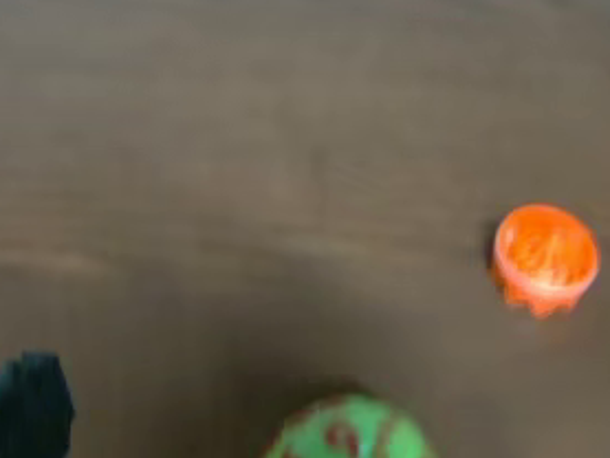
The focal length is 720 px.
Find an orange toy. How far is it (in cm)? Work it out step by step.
Pixel: (545, 243)
Endpoints: (546, 205), (546, 315)
Size in pixels = 315 - 205 = 110 px
Real size: about 5.6 cm
Depth = focal length * real size / size in pixels = 720 * 5.6 / 110 = 36.7 cm
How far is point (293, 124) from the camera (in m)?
0.424
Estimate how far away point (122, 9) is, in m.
0.474
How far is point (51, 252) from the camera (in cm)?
34.0
